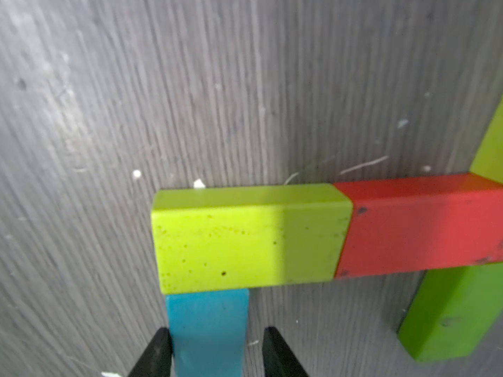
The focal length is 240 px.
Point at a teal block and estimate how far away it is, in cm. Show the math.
Position in the image: (206, 342)
Edges: (173, 345), (246, 339)
Span in the image = sqrt((246 - 173)^2 + (345 - 339)^2) = 73 px
Physical span: about 2.7 cm
Depth = focal length * physical span / span in the image = 240 * 2.7 / 73 = 8.9 cm
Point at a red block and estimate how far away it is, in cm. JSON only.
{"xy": [443, 225], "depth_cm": 7.6}
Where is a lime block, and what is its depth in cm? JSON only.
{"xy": [247, 236], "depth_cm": 6.9}
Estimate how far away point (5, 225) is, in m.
0.08
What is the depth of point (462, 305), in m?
0.10
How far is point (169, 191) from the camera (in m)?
0.07
